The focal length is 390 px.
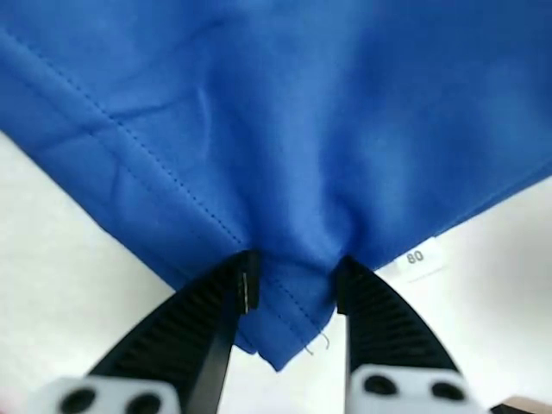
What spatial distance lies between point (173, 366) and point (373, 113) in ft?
0.274

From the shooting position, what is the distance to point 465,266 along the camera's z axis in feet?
0.421

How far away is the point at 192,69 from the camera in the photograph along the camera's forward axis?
0.107m

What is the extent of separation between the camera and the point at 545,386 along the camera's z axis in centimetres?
15.1

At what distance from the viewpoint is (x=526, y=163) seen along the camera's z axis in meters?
0.110

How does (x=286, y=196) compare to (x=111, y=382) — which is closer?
(x=111, y=382)

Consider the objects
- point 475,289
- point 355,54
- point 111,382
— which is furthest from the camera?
point 475,289

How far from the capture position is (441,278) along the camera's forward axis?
0.428ft

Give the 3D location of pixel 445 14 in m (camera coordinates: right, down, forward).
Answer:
(0.043, -0.048, 0.098)

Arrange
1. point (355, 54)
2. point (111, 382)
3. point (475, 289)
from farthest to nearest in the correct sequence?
point (475, 289), point (355, 54), point (111, 382)

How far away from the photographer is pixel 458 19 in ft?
0.323

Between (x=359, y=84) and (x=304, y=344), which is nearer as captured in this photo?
(x=359, y=84)

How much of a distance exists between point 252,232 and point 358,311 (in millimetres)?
44

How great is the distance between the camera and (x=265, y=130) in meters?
0.111

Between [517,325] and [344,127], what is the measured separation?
3.78 inches

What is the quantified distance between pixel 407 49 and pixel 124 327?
0.127m

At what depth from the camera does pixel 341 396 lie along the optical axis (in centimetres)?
15.3

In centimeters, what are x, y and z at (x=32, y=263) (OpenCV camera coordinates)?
(-7.9, 1.8, 12.7)

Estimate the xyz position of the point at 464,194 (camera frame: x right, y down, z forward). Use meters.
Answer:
(0.056, -0.004, 0.116)

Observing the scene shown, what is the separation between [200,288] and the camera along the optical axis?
107mm

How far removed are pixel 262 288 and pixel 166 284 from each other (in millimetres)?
33

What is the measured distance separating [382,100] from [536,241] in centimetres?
6.8
